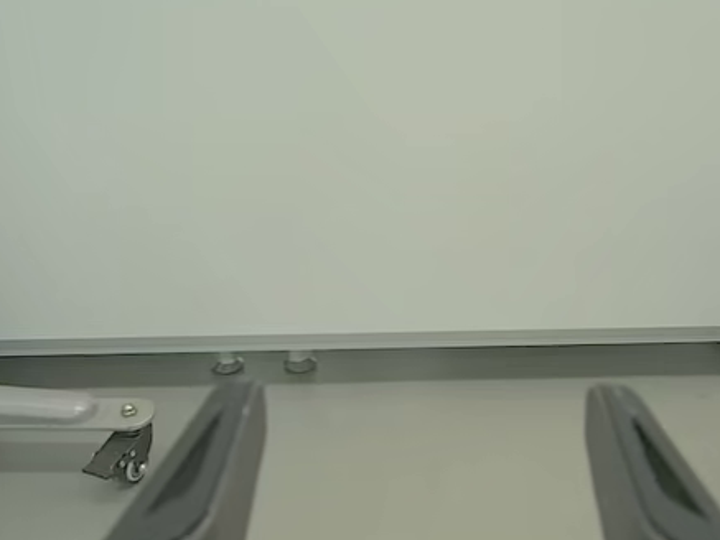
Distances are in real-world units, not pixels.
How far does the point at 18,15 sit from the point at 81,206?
0.179 m

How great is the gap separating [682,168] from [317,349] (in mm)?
424

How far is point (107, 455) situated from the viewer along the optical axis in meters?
0.765

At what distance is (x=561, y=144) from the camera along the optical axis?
785mm

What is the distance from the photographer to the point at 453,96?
76.6 cm

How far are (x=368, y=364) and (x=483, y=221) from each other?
243 mm

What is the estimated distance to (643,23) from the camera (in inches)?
28.96

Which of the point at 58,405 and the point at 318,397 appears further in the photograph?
the point at 318,397

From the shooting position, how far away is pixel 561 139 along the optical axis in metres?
0.784

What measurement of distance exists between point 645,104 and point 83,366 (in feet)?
2.207

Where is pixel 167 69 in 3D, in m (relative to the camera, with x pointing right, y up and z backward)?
(-0.169, 0.179, -0.757)

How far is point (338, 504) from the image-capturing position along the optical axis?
2.491 feet

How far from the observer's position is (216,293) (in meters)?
0.862

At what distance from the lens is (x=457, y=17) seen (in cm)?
73.5

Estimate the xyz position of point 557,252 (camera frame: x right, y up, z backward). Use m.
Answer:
(0.211, 0.019, -0.838)

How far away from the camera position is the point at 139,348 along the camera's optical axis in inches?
35.19

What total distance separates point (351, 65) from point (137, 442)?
40.9 cm

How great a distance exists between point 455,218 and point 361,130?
13.0cm

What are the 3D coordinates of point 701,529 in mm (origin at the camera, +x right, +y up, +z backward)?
(35, -26, -77)

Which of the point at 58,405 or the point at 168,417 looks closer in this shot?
the point at 58,405
